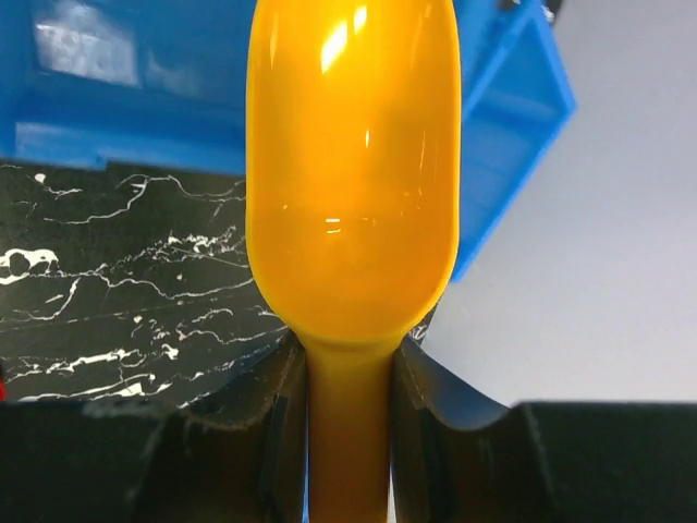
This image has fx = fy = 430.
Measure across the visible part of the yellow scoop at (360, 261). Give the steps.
Actual size ≈ 5.6 cm
Opposite edges: (251, 261), (453, 261)
Size in the image = 453 - 251 = 202 px
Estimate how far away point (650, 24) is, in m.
0.435
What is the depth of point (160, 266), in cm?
34.3
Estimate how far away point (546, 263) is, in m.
0.546
